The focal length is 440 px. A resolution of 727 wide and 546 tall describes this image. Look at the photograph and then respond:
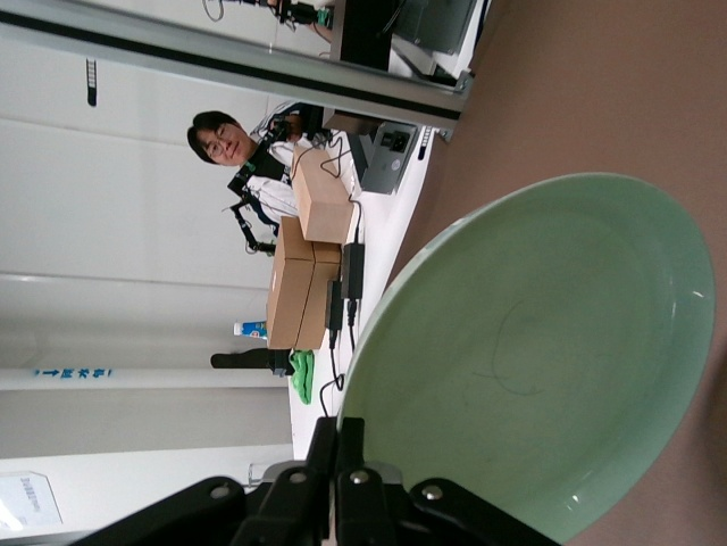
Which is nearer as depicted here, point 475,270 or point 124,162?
point 475,270

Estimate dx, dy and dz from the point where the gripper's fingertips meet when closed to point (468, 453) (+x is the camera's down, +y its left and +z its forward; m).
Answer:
(0.016, -0.056, 0.032)

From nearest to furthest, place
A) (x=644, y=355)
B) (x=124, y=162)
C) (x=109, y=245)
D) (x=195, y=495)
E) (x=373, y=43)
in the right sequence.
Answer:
(x=195, y=495), (x=644, y=355), (x=373, y=43), (x=124, y=162), (x=109, y=245)

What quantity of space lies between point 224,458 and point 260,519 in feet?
8.848

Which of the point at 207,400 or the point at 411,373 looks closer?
the point at 411,373

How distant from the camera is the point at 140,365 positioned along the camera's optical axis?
2778 millimetres

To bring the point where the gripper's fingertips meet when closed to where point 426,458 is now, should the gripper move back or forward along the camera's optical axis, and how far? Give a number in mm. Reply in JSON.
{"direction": "forward", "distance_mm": 20}

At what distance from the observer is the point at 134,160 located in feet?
6.879

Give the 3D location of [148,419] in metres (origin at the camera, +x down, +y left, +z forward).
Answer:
(0.791, 1.227, 2.451)

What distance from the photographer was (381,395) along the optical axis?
164 millimetres

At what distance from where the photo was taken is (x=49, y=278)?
2353mm

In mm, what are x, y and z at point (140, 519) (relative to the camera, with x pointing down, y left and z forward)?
(55, 51, 99)

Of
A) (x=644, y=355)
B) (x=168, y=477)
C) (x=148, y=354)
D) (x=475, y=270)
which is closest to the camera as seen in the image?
(x=475, y=270)

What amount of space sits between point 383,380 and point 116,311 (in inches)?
109.99

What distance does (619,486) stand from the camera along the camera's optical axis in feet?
0.681

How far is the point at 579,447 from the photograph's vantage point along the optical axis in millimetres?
213

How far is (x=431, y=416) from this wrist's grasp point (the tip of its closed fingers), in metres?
0.040

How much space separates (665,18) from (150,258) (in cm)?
253.9

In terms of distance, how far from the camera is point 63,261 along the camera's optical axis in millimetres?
2315

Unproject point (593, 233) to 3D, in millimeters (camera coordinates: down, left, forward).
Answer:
(-17, -88, 170)

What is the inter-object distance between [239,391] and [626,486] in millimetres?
2734

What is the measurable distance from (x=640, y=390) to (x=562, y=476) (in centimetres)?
5.6

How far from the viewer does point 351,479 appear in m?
0.115

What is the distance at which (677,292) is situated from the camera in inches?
7.48

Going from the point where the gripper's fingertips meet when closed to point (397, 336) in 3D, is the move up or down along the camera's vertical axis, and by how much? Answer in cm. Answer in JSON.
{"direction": "up", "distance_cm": 4.1}

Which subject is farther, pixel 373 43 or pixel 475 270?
pixel 373 43

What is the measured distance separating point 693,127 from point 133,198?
7.876ft
